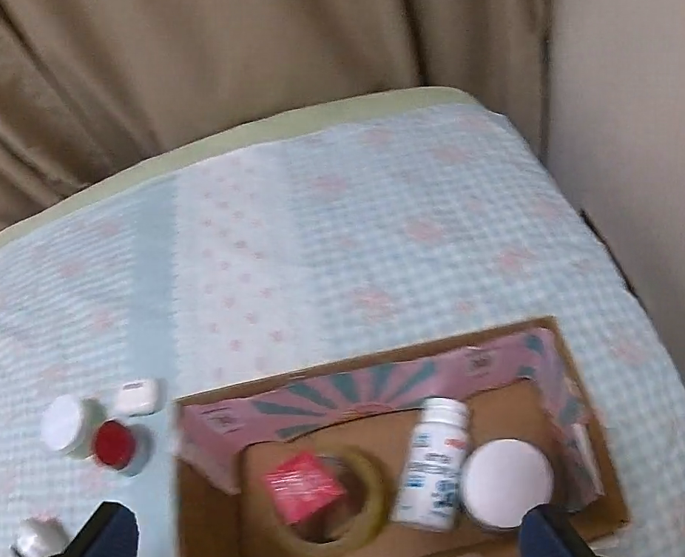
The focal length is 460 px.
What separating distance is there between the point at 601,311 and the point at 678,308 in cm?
20.3

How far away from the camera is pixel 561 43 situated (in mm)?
627

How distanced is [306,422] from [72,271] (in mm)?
479

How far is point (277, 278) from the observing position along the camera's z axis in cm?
51.9

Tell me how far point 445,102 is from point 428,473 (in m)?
0.589

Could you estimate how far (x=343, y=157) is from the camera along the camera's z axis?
63.1 cm

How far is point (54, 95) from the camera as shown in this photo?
2.343 ft

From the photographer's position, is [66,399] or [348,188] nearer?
[66,399]

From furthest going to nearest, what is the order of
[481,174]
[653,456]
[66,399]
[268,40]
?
[268,40]
[481,174]
[66,399]
[653,456]

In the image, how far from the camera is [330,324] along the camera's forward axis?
466 millimetres

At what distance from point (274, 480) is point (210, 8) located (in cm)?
67.9

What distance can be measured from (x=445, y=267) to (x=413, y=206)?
0.340 feet

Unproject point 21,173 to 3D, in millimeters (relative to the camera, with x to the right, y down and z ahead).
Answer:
(-629, -253, 735)

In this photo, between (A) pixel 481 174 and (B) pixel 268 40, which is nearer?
(A) pixel 481 174

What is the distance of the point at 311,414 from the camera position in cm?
36.7

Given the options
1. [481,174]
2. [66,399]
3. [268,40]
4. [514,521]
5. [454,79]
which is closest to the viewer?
[514,521]

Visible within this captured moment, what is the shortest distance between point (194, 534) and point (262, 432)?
112mm

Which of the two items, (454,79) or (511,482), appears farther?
(454,79)

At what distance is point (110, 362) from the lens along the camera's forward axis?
496mm

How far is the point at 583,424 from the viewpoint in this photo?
0.270 metres

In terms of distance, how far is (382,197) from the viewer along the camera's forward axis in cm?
56.7

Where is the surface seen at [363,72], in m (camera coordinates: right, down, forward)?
(0.040, -0.379, 0.765)

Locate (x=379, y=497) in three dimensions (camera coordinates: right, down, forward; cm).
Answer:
(3.0, 16.5, 31.5)
